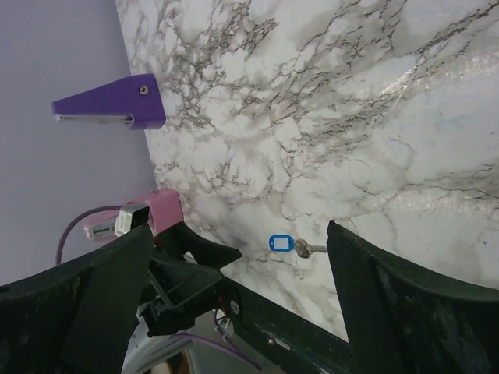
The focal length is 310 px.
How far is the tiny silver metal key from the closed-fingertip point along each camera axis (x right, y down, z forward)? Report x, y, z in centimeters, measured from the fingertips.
7.3, 5.6, 23.7
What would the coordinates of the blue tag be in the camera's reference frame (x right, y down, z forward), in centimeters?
3.9, 7.6, 42.3
